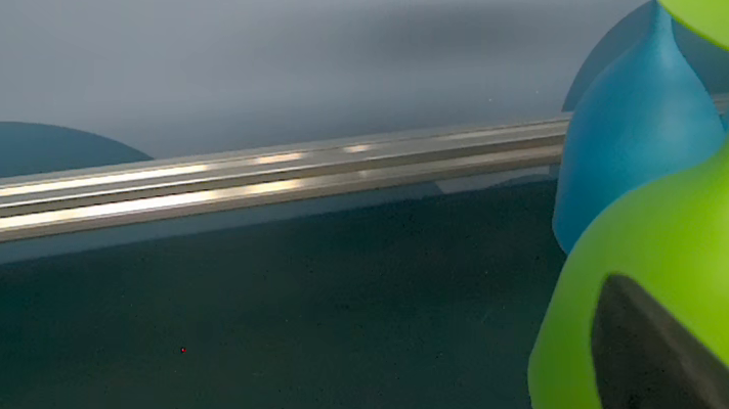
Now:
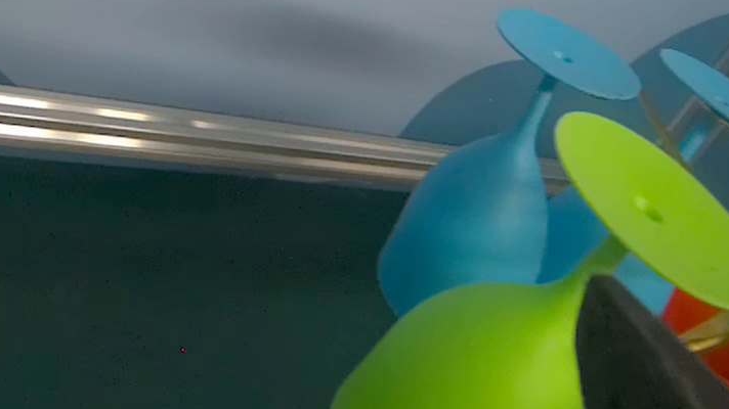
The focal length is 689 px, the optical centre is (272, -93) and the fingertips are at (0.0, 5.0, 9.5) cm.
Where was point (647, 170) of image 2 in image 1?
out of view
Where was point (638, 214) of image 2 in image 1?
out of view
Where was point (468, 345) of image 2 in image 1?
[643, 246]
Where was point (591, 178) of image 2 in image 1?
[707, 18]
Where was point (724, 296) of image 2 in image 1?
out of view
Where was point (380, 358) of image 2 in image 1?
[560, 300]
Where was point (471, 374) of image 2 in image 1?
[656, 275]
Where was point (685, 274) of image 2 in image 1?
out of view
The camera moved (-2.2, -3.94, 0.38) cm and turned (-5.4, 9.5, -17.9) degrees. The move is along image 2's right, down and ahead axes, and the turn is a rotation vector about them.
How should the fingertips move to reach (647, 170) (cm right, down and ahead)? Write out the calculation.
Same point in image 1: out of view, so can't triangulate
Depth by eye ≈ 23.9 cm
Right of the camera ≈ 13.0 cm
Down from the camera ≈ 8.5 cm
From the fingertips = (right, down, depth) − fingertips = (13.0, 8.5, 23.9) − (0.0, 5.0, 9.5) = (13.0, 3.5, 14.4) cm
Between the fingers? no
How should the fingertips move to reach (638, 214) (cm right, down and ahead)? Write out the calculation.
Same point in image 1: out of view, so can't triangulate
Depth by eye ≈ 21.5 cm
Right of the camera ≈ 11.4 cm
Down from the camera ≈ 8.9 cm
From the fingertips = (right, down, depth) − fingertips = (11.4, 8.9, 21.5) − (0.0, 5.0, 9.5) = (11.4, 3.9, 12.0) cm
Between the fingers? no
